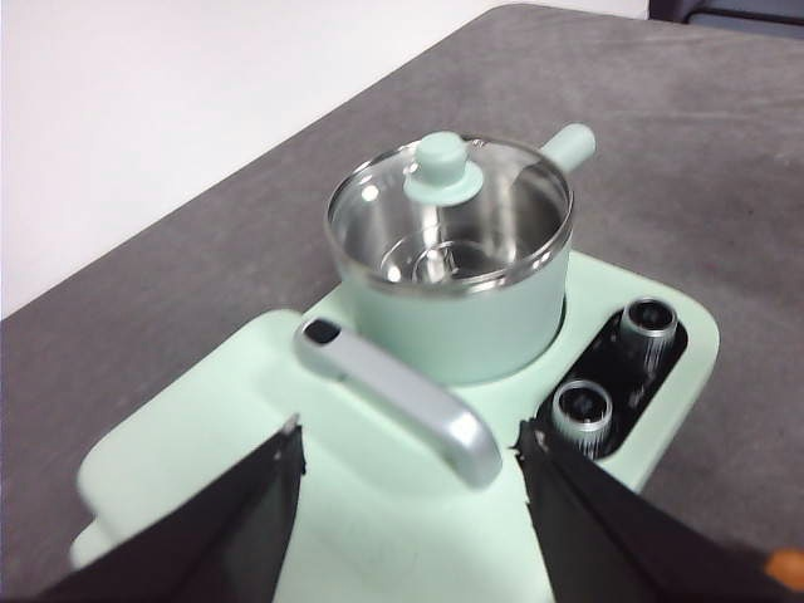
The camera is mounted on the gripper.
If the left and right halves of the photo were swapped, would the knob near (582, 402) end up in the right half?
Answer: No
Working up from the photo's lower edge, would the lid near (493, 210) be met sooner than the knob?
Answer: No
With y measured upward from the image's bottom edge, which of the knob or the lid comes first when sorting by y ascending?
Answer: The knob
